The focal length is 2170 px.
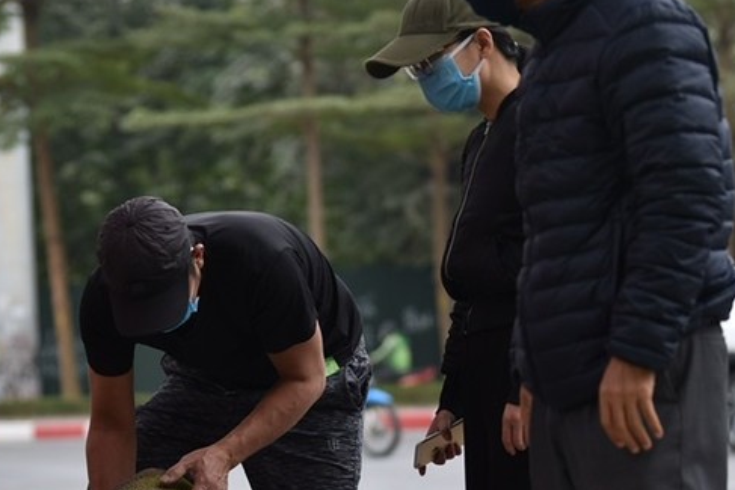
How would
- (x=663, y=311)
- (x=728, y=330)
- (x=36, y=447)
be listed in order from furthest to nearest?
(x=36, y=447)
(x=728, y=330)
(x=663, y=311)

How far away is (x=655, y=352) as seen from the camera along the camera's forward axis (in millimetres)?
4022

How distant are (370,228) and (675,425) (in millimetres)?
37433

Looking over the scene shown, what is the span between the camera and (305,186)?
1614 inches

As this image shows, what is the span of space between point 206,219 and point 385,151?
102 feet

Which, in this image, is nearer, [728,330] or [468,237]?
[468,237]

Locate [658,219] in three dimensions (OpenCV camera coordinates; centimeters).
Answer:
(53, -5, 406)

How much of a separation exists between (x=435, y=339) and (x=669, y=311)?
32.8m

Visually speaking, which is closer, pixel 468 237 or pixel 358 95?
pixel 468 237

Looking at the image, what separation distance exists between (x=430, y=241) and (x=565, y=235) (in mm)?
36863

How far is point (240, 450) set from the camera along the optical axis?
5.12 metres

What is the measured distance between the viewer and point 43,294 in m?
39.4

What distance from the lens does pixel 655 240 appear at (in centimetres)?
406

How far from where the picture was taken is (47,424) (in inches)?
1089

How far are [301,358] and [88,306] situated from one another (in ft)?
1.75

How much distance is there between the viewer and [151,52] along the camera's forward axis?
110ft

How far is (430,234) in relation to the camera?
134 ft

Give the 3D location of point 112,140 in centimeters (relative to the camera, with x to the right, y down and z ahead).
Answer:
(-483, -198, 4114)

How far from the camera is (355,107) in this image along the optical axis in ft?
101

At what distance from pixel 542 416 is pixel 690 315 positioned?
1.28 ft

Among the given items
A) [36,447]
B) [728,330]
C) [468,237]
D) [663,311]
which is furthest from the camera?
[36,447]

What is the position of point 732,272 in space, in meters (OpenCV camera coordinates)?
(0.71, 0.05, 4.28)

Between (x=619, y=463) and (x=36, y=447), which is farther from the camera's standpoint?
(x=36, y=447)
